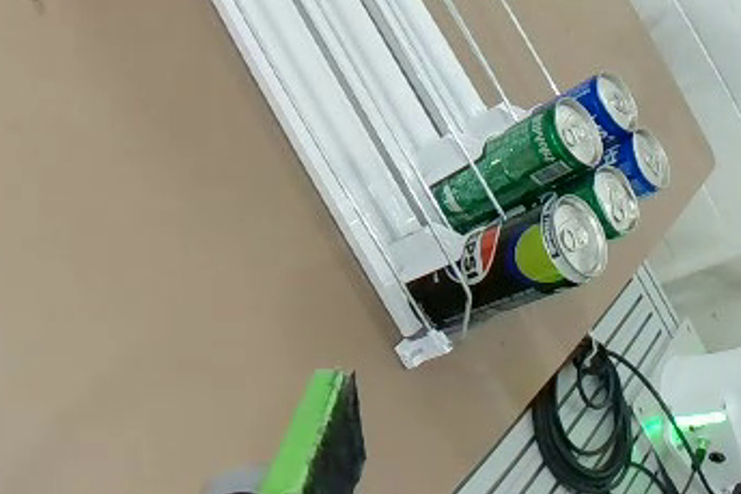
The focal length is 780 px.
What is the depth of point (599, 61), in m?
0.92
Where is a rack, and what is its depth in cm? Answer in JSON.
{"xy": [378, 104], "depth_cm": 59.3}
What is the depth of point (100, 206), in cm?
40.8
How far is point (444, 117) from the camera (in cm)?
65.0
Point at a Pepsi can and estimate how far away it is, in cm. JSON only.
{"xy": [640, 158], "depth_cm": 57.8}
